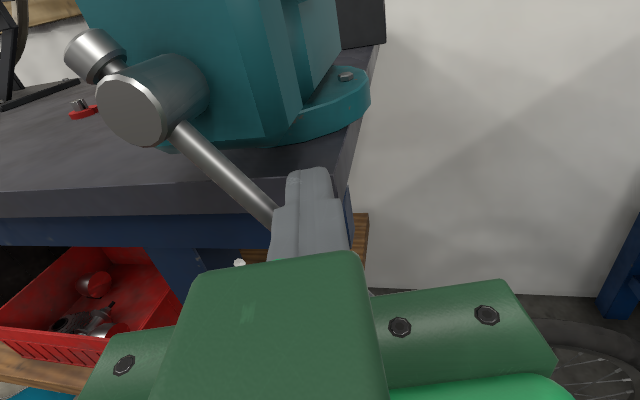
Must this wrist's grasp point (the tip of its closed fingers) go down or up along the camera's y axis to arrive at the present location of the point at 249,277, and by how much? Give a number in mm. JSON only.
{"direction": "down", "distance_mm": 17}

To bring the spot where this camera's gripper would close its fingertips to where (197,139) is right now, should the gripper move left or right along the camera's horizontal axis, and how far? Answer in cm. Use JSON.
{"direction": "left", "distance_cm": 4.9}

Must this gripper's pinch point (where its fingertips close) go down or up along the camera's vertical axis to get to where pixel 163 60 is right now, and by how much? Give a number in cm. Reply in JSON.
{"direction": "up", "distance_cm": 5.5}

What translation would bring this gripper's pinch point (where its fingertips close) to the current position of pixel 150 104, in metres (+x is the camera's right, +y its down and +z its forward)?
(-0.059, -0.032, -0.041)

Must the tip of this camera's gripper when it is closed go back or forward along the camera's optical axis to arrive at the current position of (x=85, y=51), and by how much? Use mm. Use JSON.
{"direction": "back", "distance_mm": 44}

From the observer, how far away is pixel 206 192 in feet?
0.74

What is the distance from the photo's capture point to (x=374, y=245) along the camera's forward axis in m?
1.07

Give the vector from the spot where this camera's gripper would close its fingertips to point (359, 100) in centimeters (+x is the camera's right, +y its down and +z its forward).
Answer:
(3.6, -7.7, 9.6)

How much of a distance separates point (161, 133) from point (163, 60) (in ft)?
0.11

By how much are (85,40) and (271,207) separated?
3.72 inches

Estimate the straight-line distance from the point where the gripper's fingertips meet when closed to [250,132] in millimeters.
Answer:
44

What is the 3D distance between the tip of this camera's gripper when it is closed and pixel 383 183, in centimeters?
78.4

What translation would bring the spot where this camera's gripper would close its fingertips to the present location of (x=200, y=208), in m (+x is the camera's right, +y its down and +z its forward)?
(-0.087, 0.010, 0.080)

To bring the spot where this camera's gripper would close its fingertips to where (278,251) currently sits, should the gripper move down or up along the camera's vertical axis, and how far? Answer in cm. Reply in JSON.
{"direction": "down", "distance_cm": 2.1}

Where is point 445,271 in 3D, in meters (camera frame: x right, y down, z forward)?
(0.430, 0.245, 1.075)

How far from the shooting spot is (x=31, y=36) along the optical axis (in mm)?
864

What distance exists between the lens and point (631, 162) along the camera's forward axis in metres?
0.75

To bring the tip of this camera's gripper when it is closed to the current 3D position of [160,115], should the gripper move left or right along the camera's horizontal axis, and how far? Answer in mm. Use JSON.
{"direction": "left", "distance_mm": 57}

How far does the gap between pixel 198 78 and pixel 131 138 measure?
3.9cm

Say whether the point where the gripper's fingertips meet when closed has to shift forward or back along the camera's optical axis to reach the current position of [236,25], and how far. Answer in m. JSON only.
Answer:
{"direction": "back", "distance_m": 0.026}
